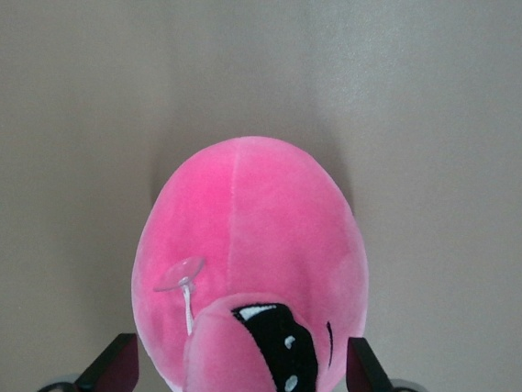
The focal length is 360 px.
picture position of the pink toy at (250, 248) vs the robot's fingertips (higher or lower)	higher
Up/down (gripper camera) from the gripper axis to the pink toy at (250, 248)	up
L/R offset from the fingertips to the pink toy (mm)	right 4
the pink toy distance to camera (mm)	161
